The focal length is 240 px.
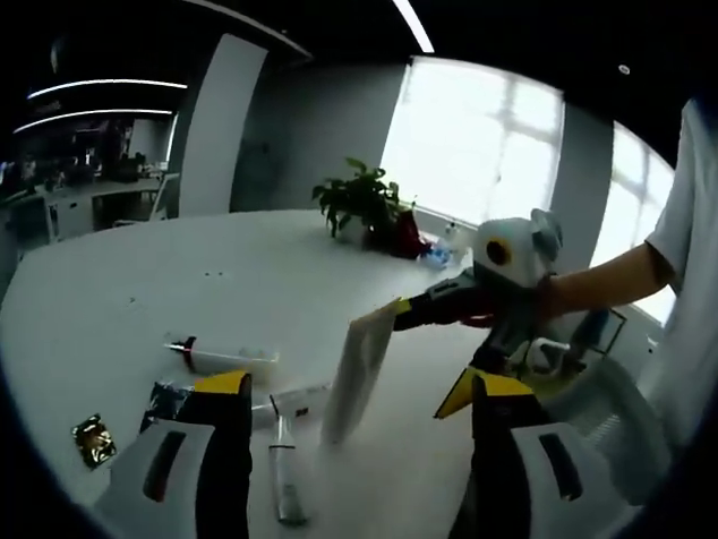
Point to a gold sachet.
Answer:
[95,439]

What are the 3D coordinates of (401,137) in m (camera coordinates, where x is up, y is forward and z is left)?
(1.394, 2.237, -0.444)

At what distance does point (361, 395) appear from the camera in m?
0.17

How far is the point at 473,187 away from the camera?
2.06 meters

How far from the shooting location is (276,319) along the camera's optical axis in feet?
1.35

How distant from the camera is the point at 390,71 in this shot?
2.04 meters

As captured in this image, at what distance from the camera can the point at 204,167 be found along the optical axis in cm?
210.6

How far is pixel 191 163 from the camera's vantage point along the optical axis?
6.375 ft

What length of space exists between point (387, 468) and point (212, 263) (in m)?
0.58

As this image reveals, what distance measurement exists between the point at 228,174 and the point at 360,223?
2381mm

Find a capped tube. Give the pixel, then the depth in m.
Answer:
(222, 358), 0.248 m

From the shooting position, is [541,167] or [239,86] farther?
[239,86]

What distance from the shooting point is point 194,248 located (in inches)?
23.08

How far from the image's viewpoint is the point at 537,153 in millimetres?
1645

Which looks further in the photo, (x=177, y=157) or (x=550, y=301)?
(x=177, y=157)

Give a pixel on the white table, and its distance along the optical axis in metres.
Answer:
(165, 281), 0.399 metres

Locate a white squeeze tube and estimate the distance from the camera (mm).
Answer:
(358, 371), 156 mm

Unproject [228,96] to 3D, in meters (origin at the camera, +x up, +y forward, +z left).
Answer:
(1.951, 1.884, 1.493)

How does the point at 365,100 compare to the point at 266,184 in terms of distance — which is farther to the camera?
the point at 266,184

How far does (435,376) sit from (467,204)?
2.16 metres

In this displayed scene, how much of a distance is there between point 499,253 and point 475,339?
391mm
